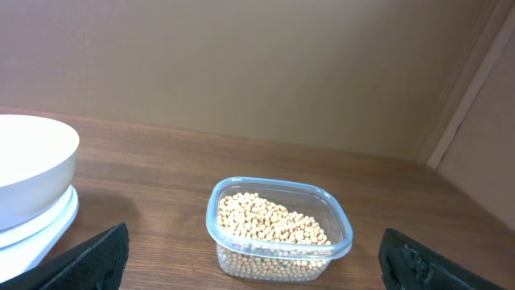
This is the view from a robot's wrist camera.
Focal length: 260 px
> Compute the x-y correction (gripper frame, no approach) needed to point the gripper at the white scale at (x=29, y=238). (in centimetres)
Move the gripper 23 cm left and 12 cm down.
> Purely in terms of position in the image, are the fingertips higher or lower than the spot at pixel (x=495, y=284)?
The fingertips are higher in the image.
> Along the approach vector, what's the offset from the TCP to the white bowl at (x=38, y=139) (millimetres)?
Around 225 mm to go.
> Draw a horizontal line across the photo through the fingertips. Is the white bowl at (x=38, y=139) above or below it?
In the photo, the white bowl at (x=38, y=139) is above the fingertips.
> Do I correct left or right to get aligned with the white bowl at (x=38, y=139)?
Confirmed: left.
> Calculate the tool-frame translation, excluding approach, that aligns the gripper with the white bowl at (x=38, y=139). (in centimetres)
The sideways and vertical offset from the gripper's axis to the white bowl at (x=38, y=139) is 27 cm left and 6 cm down.
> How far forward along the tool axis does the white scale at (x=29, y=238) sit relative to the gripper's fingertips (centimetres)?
Around 12 cm forward.
